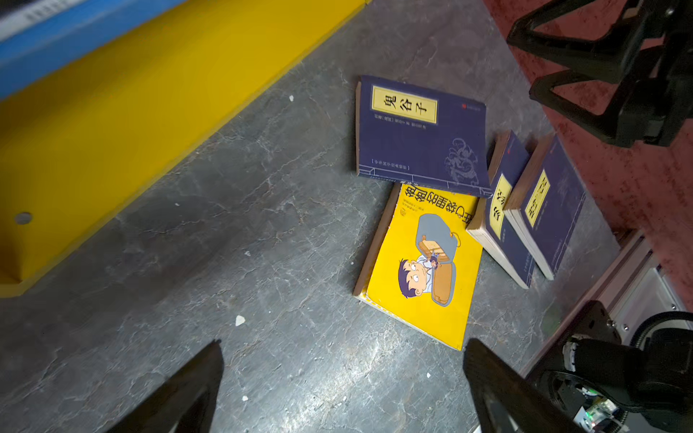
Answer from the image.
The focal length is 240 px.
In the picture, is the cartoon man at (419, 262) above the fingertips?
yes

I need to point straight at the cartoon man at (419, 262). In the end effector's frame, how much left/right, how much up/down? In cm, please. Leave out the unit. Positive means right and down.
[+9.2, +8.8]

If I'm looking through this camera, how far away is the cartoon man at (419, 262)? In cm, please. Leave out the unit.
28.7

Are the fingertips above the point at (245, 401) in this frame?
yes

